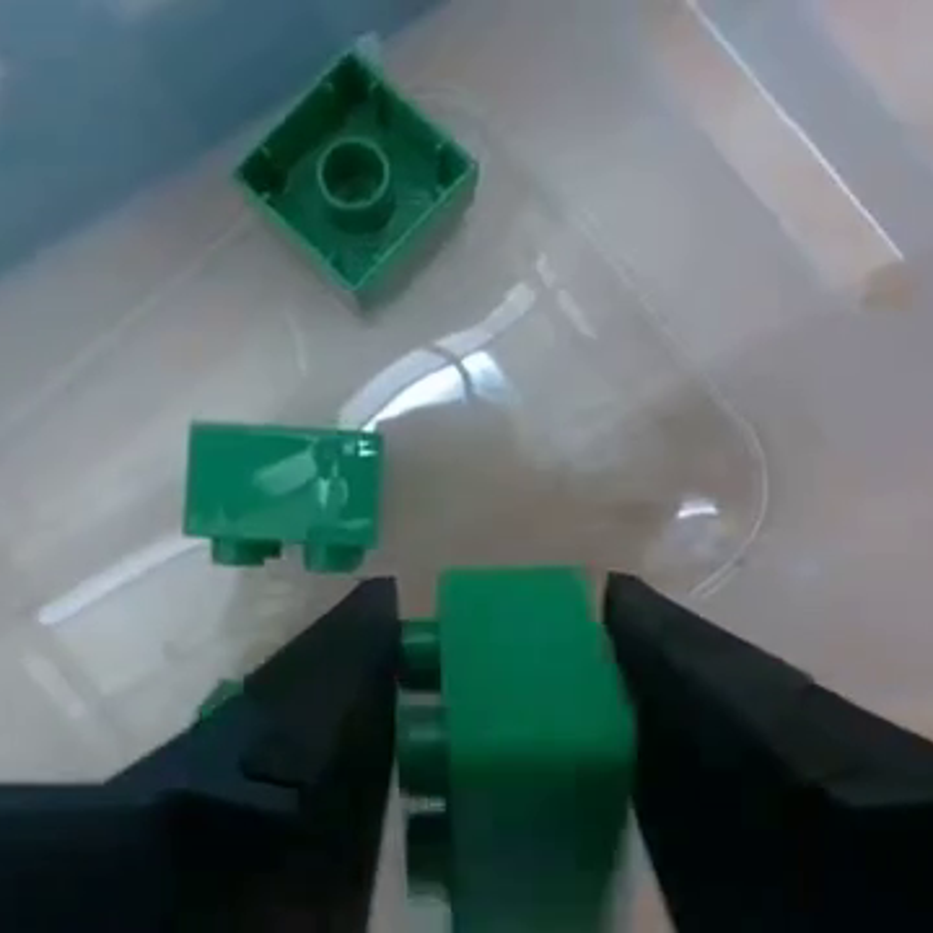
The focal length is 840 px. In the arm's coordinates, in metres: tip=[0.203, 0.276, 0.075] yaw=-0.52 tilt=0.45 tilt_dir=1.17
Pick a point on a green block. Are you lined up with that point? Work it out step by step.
Green block: pixel (361, 177)
Going straight down, the gripper lands at: (494, 622)
Error right in the image ≈ -0.023 m
Error up in the image ≈ 0.081 m
Image right, in the arm's axes = (cos(yaw), sin(yaw)) = (cos(-0.52), sin(-0.52)) = (0.868, -0.497)
Image up, in the arm's axes = (-sin(yaw), cos(yaw)) = (0.497, 0.868)
Move = error right × image right + error up × image up = -0.023 × (0.868, -0.497) + 0.081 × (0.497, 0.868) = (0.020, 0.082) m
New position = tip + move = (0.203, 0.276) + (0.020, 0.082) = (0.223, 0.358) m
Length of the move = √(0.020² + 0.082²) = 0.084 m
Lined up (within 0.02 m)? 0.084 ≥ 0.02, so no
